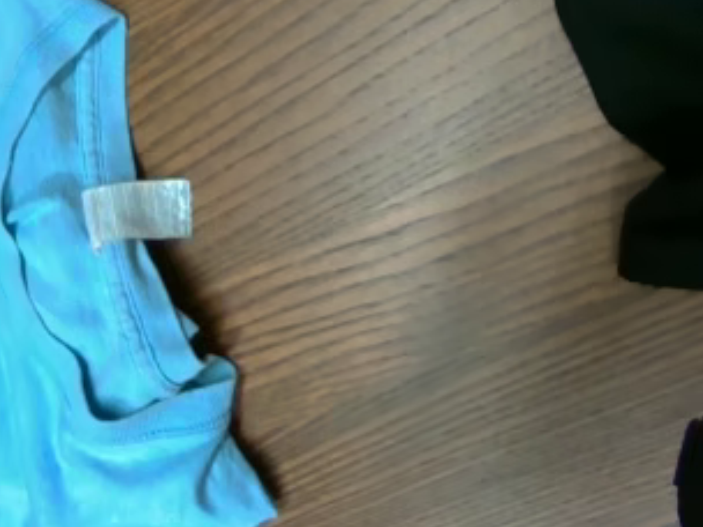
**Question:** wondering how long the small white tag is
Roughly is fine.
**Answer:** About 5 centimetres, I think.

**Question:** i wonder if the small white tag is wider than 5 centimetres
**Answer:** no

**Question:** Camera-to-small white tag range? Roughly is fine.
**Answer:** Close to 34 centimetres.

